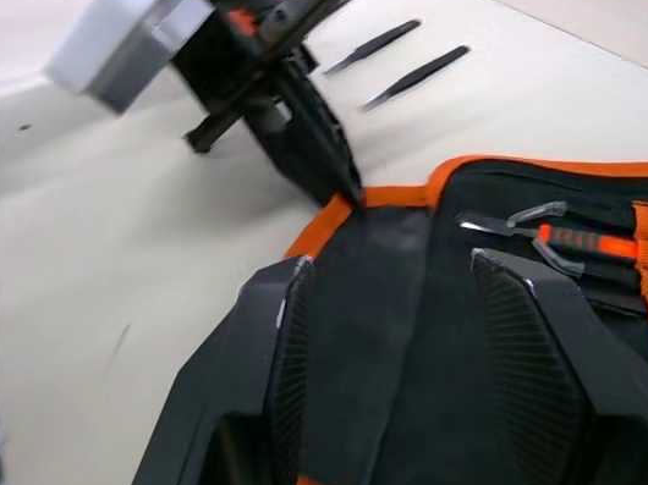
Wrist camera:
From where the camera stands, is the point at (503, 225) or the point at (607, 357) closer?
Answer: point at (607, 357)
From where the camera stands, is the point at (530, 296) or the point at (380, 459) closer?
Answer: point at (530, 296)
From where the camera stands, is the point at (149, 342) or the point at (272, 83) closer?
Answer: point at (149, 342)
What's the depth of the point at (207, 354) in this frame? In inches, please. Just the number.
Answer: 3
